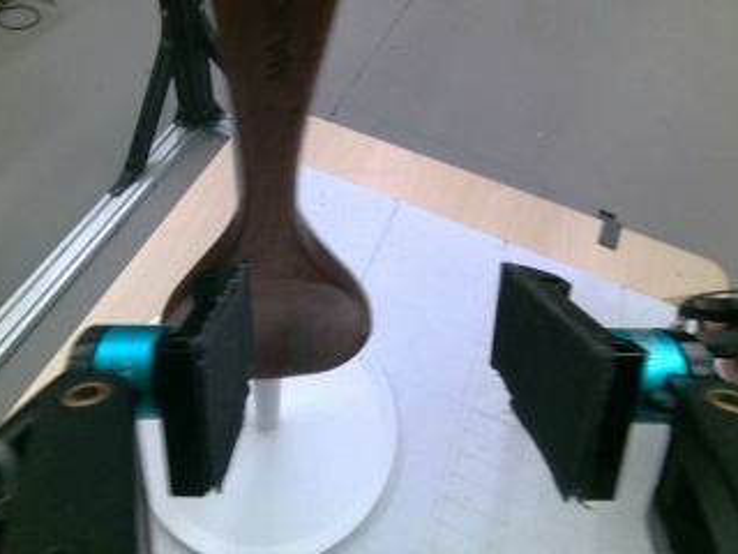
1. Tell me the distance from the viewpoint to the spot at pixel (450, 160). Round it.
Roughly 151 cm.
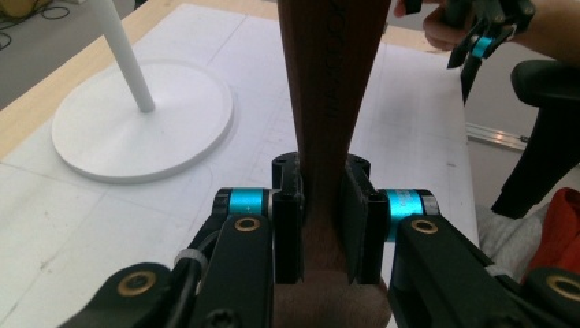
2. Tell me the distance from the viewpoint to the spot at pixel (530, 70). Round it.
Roughly 39 cm.
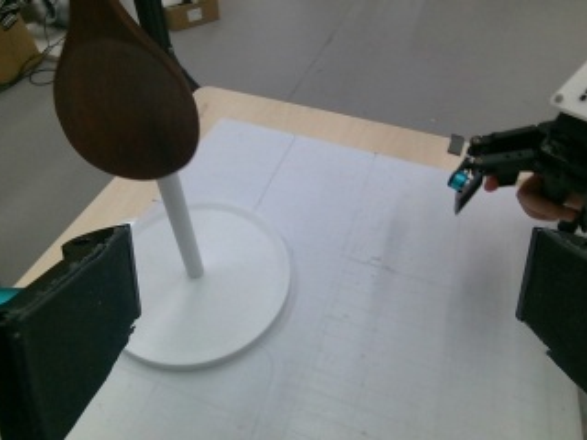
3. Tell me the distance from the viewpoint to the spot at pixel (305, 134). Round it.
Roughly 64 cm.
